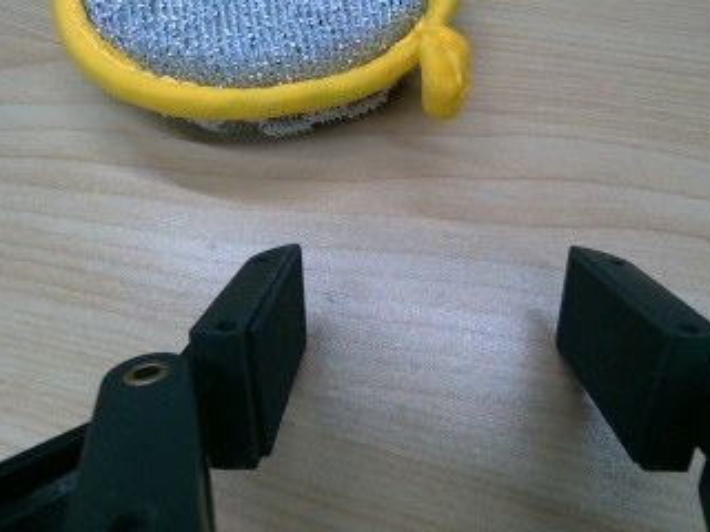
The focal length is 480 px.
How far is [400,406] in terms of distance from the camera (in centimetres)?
10.1

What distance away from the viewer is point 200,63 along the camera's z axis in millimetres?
116

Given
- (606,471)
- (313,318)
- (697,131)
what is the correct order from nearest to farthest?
(606,471), (313,318), (697,131)

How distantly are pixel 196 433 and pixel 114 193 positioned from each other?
0.323 ft

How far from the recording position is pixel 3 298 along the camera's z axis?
0.12 meters

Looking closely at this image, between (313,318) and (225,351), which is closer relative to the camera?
(225,351)

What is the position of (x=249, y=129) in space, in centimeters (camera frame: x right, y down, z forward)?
(-2.8, -3.7, 13.3)

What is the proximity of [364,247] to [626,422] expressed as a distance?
69 millimetres

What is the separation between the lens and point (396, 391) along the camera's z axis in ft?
0.34

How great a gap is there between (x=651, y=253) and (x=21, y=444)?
0.15 meters

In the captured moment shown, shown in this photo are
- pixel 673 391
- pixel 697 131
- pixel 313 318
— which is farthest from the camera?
pixel 697 131

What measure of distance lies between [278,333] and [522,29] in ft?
0.45

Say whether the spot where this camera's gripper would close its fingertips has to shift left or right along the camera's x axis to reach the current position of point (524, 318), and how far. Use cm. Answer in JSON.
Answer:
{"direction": "right", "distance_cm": 2.2}

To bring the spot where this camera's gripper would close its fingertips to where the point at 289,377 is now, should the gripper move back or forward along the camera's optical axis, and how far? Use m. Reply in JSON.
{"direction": "back", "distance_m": 0.027}

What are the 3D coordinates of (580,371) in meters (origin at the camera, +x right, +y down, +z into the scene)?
(0.044, 0.020, 0.090)

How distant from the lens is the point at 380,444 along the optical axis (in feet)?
0.32

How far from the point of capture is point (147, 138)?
14.2 cm

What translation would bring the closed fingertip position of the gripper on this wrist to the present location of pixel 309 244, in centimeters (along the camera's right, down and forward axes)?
(-2.9, -1.4, 1.1)

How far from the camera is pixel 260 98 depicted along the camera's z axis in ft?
0.38

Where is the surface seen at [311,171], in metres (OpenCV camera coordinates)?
(-0.012, -0.026, 0.133)

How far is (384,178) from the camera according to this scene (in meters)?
0.13

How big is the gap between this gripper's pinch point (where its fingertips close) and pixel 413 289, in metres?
0.006

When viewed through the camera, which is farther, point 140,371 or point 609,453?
point 609,453

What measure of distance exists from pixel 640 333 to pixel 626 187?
0.07m

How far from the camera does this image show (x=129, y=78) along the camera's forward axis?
12.0cm

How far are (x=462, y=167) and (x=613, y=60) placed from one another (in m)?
0.07

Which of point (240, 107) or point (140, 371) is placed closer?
point (140, 371)
